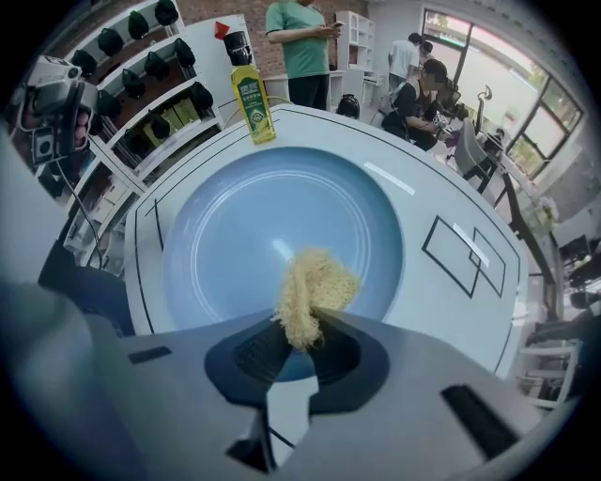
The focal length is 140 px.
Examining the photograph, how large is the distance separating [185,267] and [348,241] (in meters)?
0.19

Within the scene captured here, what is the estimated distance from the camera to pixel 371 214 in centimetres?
13.7

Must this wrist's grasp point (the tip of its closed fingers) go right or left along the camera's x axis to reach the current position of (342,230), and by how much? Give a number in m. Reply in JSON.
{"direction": "right", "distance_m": 0.052}

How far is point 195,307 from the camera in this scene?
12.2 cm

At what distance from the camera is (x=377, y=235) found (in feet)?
0.42

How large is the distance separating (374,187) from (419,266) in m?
0.10

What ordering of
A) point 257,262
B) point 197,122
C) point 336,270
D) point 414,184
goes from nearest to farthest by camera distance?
point 336,270, point 257,262, point 414,184, point 197,122

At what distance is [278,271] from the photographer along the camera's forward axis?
0.456ft

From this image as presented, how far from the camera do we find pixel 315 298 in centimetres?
11.5

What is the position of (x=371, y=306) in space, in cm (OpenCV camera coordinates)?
(6.0, 5.8, 10.4)

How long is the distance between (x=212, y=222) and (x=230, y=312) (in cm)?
11.7

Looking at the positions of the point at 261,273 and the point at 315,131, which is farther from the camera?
the point at 315,131

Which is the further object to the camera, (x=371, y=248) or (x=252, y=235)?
(x=252, y=235)

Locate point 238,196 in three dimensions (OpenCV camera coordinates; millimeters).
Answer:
(-87, -57, 186)

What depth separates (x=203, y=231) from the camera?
166mm

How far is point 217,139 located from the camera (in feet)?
1.02

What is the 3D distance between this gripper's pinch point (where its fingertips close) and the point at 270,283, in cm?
3.6

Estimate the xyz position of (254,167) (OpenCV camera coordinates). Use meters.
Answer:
(-0.068, -0.103, 0.193)

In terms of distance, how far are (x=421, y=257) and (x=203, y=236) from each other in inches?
10.46

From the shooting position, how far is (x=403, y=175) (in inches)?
7.22

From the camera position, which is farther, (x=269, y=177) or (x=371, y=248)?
(x=269, y=177)

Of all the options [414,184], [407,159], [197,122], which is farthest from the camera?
[197,122]

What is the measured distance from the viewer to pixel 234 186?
192mm

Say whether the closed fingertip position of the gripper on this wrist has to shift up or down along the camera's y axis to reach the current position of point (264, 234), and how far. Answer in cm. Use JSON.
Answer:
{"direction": "up", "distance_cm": 5.6}

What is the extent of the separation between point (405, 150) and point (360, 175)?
0.578 ft

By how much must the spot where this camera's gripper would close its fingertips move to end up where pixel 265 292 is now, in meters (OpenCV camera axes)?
(-0.027, 0.001, 0.025)

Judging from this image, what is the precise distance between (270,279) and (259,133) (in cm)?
27.0
